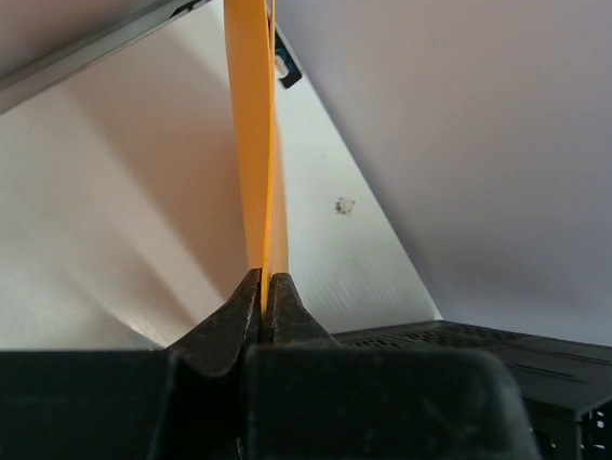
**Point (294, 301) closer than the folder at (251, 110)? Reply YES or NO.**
YES

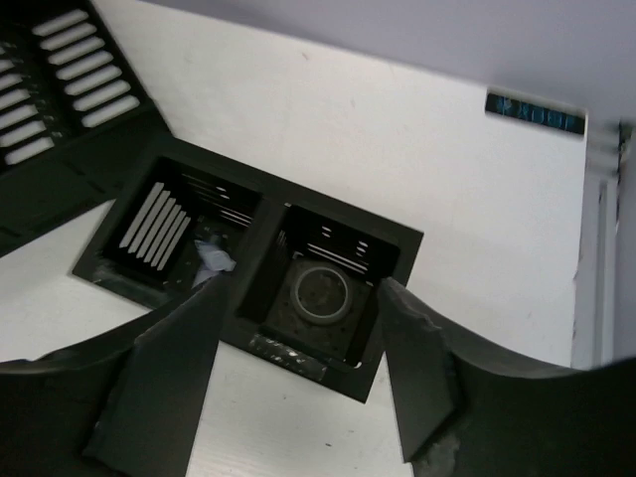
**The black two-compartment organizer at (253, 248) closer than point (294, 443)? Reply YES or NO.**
YES

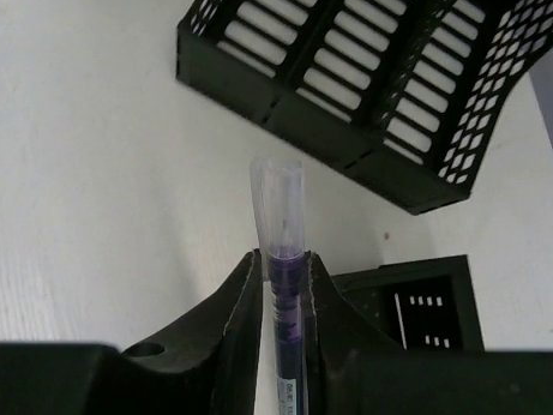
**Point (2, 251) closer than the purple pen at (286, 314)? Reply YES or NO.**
NO

